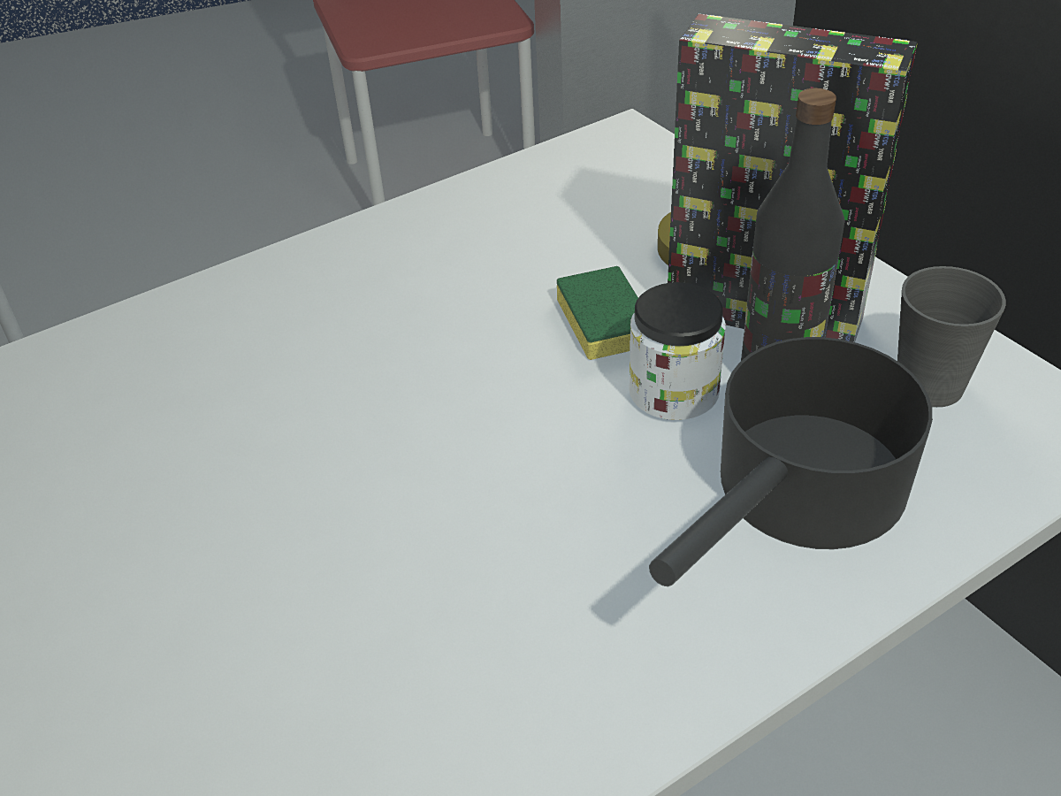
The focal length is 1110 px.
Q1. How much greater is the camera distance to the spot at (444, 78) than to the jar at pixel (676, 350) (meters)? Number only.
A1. 2.313

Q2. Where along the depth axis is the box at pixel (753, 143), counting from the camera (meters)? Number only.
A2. 1.020

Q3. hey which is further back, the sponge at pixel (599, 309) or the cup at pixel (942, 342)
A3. sponge

